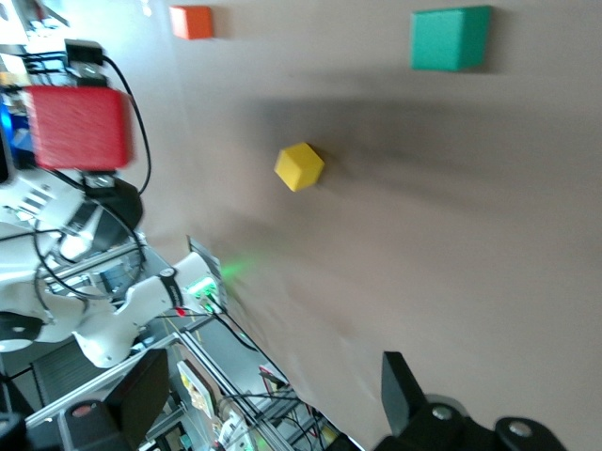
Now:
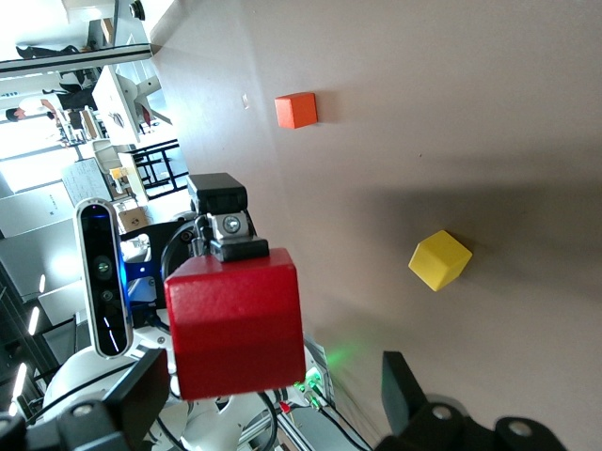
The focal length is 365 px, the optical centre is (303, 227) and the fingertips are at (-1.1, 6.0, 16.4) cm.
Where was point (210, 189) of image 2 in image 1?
[74, 45]
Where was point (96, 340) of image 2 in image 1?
out of view
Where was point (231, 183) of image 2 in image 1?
[93, 45]
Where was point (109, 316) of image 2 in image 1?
out of view
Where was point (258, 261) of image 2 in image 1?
[98, 87]
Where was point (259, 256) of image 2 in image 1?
[99, 86]
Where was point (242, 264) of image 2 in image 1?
[86, 87]
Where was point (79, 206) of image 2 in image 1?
out of view
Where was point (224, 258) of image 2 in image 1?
[76, 85]
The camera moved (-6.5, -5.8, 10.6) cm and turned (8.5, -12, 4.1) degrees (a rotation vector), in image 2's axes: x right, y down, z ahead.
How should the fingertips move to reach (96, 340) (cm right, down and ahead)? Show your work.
Same point in image 1: out of view, so can't triangulate
Depth ≈ 25.0 cm
Right of the camera ≈ -14.3 cm
Down from the camera ≈ 7.9 cm
Offset = (right, down, depth) - fingertips = (-14.3, 7.9, 25.0) - (-1.1, 6.0, 16.4) = (-13.2, 1.9, 8.6) cm
Would closing now pinch that exact spot? no
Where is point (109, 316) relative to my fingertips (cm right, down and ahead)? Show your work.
Same point in image 1: out of view, so can't triangulate
Depth ≈ 24.9 cm
Right of the camera = (x - centre x) × depth / focal length = (109 - 303) × 24.9 / 365 = -13.2 cm
Down from the camera = (y - centre y) × depth / focal length = (316 - 227) × 24.9 / 365 = 6.1 cm
Offset = (right, down, depth) - fingertips = (-13.2, 6.1, 24.9) - (-1.1, 6.0, 16.4) = (-12.1, 0.1, 8.5) cm
Would closing now pinch that exact spot? no
